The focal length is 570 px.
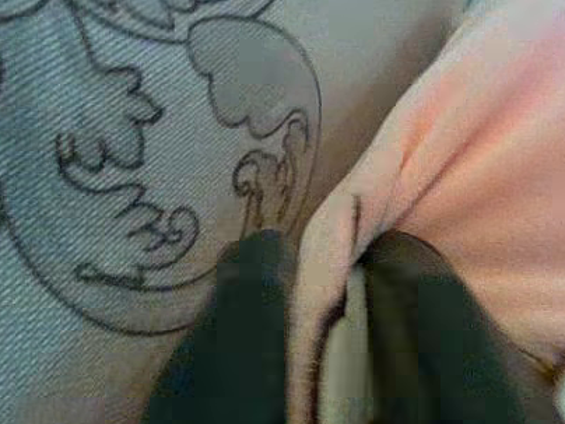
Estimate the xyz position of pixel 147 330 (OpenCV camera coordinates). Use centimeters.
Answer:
(-2.4, 2.2, 10.5)

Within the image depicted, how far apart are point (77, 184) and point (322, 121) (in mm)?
63

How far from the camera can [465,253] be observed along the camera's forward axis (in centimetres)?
9.4

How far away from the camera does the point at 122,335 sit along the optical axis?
0.334ft

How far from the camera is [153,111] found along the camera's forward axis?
99mm

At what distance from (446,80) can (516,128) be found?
0.014 metres

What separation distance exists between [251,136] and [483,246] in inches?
1.98

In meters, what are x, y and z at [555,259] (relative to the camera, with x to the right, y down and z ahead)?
(0.044, 0.008, 0.090)

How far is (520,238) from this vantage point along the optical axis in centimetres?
9.2

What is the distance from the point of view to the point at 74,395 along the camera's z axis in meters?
0.098

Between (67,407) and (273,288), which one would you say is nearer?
(273,288)

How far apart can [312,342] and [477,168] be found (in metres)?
0.043

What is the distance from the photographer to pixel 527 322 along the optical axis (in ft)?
0.288

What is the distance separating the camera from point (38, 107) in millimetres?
84

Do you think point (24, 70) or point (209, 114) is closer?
point (24, 70)

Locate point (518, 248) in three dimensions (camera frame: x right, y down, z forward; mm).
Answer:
(38, 6, 92)

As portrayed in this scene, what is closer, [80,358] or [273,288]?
[273,288]

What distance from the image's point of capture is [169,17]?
9.8cm

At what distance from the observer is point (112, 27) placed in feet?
0.297
